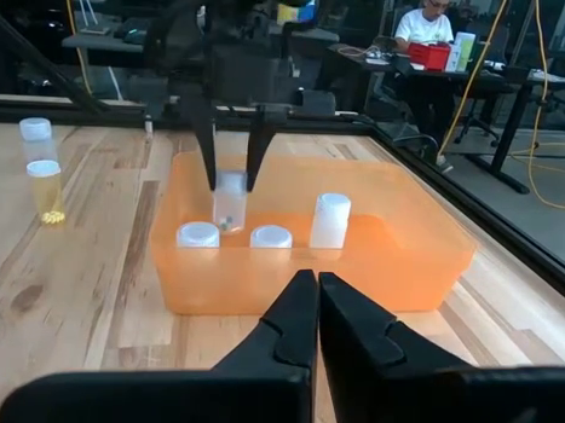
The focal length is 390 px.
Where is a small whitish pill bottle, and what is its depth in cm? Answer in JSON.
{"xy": [332, 207], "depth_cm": 36.2}
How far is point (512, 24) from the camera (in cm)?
316.3
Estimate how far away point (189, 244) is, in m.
0.288
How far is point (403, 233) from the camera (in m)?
0.424
